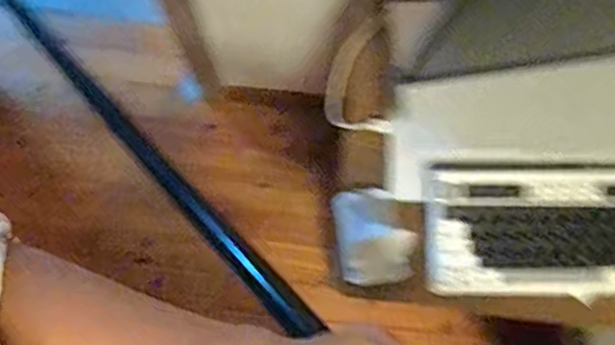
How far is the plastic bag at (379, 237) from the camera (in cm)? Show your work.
Opposite edges: (374, 188), (374, 285)
True size ~ 11.7 cm
Apparent size = 285 - 188 = 97 px
Focal length ~ 600 px
Distance from the camera = focal length * true size / apparent size = 600 * 11.7 / 97 = 72.4 cm
